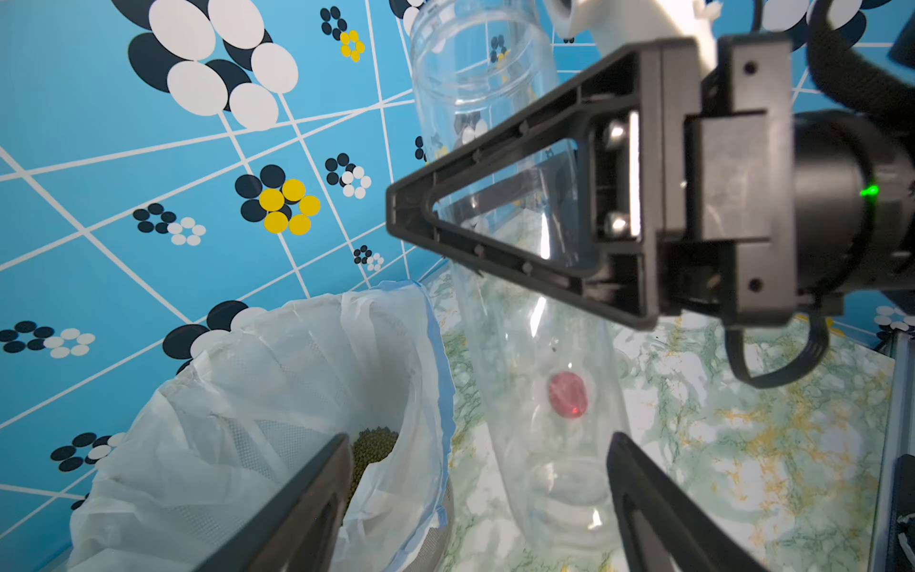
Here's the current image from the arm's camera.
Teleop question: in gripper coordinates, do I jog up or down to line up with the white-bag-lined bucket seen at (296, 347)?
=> down
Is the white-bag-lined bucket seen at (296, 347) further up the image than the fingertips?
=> yes
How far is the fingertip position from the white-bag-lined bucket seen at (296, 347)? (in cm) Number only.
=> 32.6
